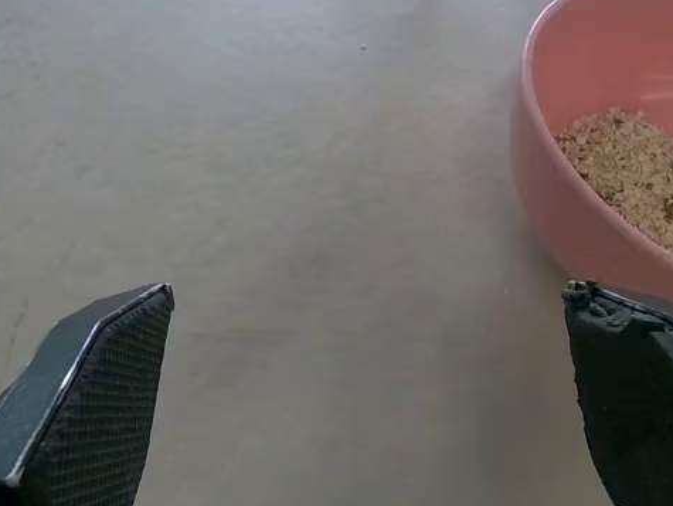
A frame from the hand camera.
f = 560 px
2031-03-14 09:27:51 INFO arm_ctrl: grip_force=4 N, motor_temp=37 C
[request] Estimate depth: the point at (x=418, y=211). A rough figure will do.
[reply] 193 mm.
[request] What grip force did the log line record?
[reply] The log line recorded a grip force of 4 N.
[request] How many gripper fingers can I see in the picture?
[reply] Two
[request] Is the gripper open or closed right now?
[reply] Open
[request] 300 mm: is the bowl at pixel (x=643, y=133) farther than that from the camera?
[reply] No.
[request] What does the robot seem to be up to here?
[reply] Possibly handling a bowl of flakes
